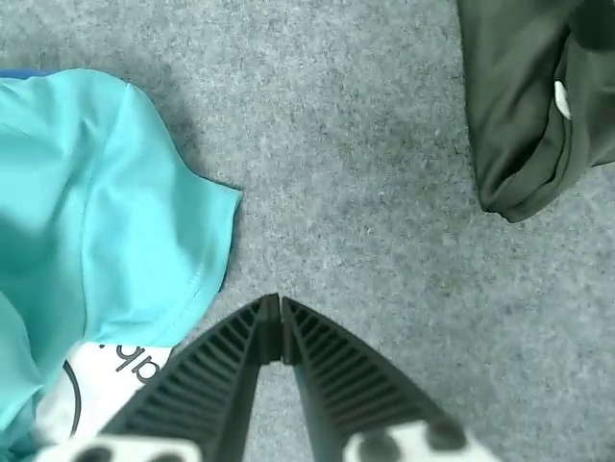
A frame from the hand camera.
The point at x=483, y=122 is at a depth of 240 mm.
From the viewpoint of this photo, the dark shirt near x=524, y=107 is 232 mm away.
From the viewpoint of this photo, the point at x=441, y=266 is 261 mm away.
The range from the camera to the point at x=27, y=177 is 197 mm.
